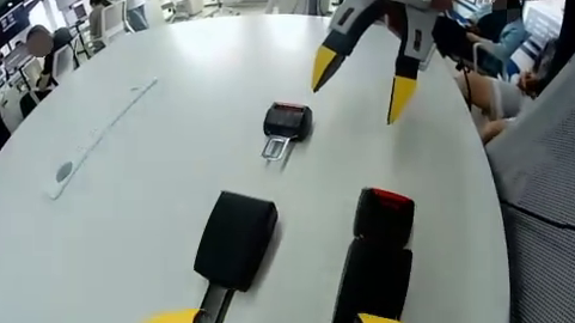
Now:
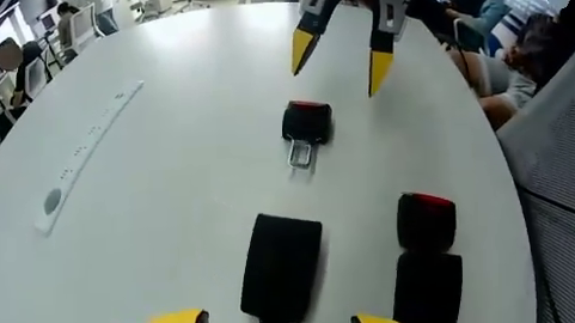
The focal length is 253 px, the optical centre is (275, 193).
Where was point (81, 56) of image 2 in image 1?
[108, 49]
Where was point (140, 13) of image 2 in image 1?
[171, 13]
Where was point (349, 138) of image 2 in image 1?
[326, 138]
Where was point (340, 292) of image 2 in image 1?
[287, 271]
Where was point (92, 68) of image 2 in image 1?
[117, 61]
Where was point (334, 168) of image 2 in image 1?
[306, 163]
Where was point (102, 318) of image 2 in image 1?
[85, 269]
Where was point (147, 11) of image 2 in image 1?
[178, 12]
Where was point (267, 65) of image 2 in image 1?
[267, 71]
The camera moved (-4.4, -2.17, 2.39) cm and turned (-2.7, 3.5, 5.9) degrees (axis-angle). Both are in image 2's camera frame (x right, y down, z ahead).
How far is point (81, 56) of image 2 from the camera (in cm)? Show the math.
In image 1: (108, 49)
Lens distortion: too large to triangulate
Estimated depth: about 52.7 cm
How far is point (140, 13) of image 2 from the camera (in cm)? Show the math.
In image 1: (171, 13)
Lens distortion: too large to triangulate
Estimated depth: about 268.2 cm
